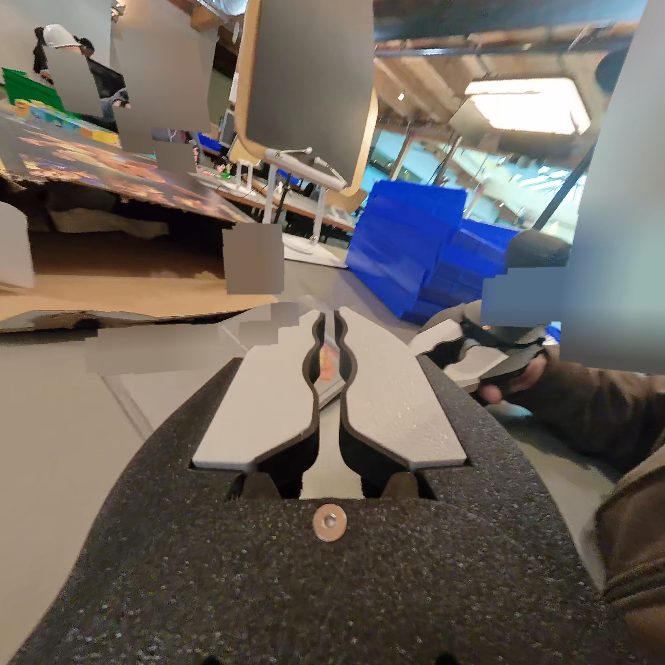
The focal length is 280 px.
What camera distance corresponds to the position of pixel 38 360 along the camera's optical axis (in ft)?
0.57

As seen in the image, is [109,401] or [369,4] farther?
[369,4]

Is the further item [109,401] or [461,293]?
[461,293]

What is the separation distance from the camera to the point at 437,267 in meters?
0.45

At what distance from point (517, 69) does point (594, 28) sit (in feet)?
4.25

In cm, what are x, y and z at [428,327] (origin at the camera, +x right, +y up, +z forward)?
(9.9, 0.5, 28.9)

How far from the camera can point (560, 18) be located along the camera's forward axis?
2008 millimetres

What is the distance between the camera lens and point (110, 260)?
0.29m

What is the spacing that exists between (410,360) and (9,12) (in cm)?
828.5

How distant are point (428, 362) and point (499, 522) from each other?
48mm

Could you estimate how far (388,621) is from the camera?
39 millimetres

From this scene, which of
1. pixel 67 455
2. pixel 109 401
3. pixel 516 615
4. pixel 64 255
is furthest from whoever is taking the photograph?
pixel 64 255

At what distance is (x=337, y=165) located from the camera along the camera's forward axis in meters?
0.64

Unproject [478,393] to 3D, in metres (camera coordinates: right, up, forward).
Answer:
(0.139, -0.059, 0.266)

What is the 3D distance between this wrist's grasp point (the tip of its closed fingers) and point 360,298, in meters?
0.39

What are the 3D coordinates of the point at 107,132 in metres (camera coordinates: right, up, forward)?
(-1.082, 0.962, 1.342)

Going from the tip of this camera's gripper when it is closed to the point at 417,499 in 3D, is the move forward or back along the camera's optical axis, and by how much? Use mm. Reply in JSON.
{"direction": "back", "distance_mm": 90}

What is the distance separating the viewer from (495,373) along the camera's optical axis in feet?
0.77

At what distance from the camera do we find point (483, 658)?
36mm

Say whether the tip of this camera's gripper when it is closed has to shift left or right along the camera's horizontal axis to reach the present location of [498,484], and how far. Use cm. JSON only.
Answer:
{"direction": "right", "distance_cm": 3.6}

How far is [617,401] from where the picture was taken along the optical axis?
327mm

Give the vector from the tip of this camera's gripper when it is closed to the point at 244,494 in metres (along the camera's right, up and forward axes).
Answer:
(-0.018, -0.043, -0.086)

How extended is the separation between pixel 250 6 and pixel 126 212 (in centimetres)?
38.0

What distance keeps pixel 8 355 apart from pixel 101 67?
3.85 m

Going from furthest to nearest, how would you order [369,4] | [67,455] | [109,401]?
[369,4] > [109,401] > [67,455]

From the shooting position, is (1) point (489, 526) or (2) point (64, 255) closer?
(1) point (489, 526)

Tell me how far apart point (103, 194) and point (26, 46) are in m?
7.80
